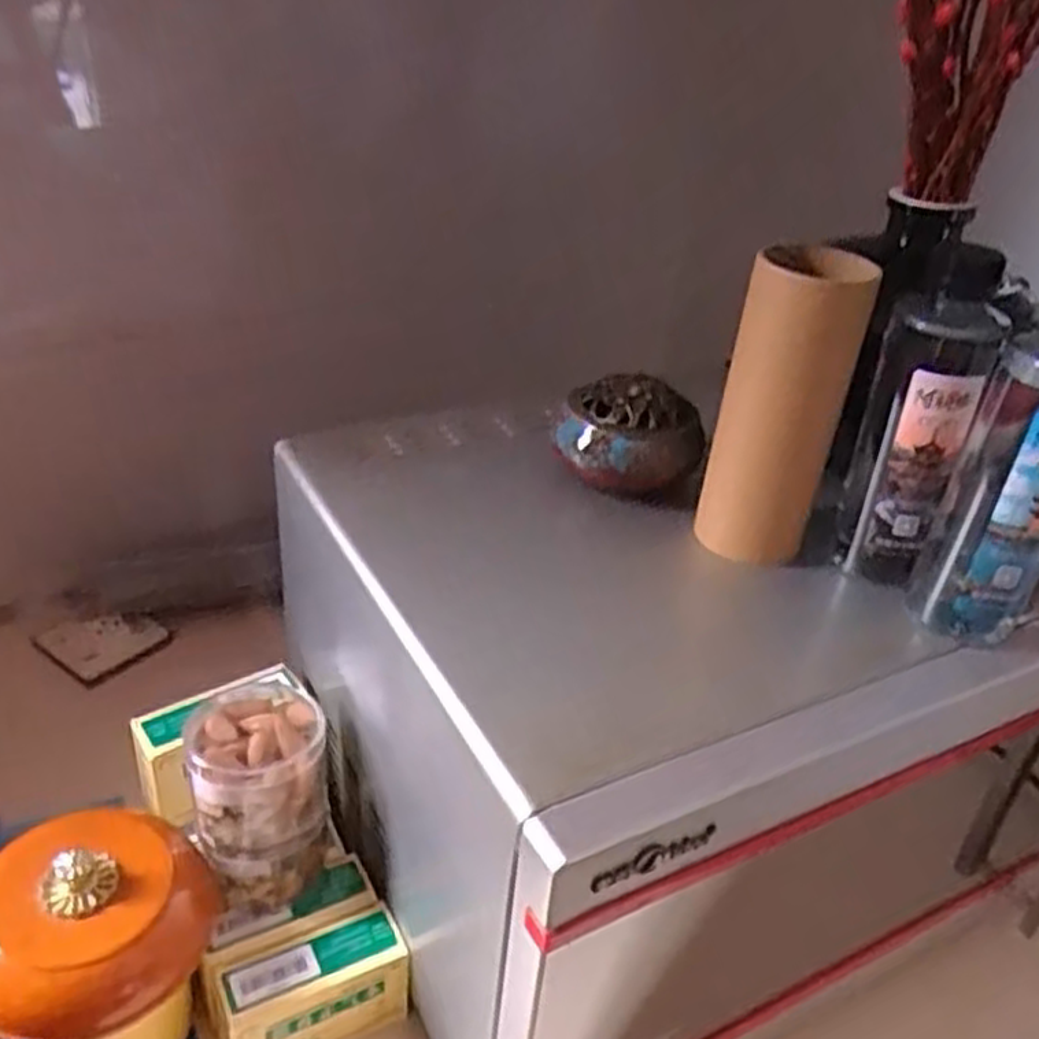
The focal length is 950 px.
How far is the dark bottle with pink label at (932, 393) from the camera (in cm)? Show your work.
Edge pixels: (977, 245), (852, 574)
Real size ≈ 18.0 cm
Apparent size = √((977 - 852)² + (574 - 245)²) = 352 px
Depth = focal length × real size / apparent size = 950 × 18.0 / 352 = 48.6 cm
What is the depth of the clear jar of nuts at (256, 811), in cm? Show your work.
Edge pixels: (255, 680), (261, 913)
Real size ≈ 13.8 cm
Apparent size = √((261 - 255)² + (913 - 680)²) = 233 px
Depth = focal length × real size / apparent size = 950 × 13.8 / 233 = 56.3 cm
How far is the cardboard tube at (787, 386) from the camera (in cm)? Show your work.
Edge pixels: (822, 245), (744, 563)
Real size ≈ 17.7 cm
Apparent size = √((822 - 744)² + (563 - 245)²) = 327 px
Depth = focal length × real size / apparent size = 950 × 17.7 / 327 = 51.4 cm
